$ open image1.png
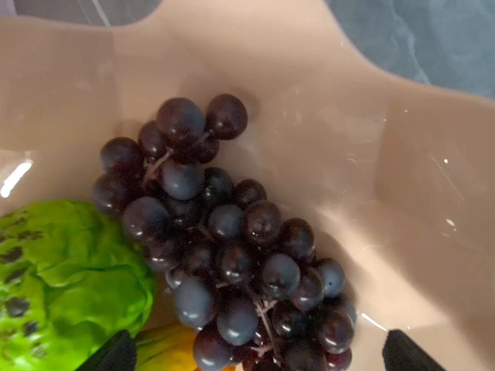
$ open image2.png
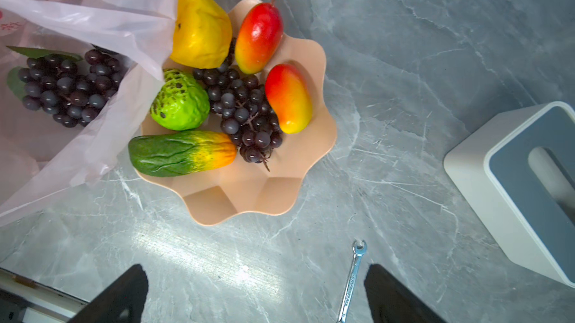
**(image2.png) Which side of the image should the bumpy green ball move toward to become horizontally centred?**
right

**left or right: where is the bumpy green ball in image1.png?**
left

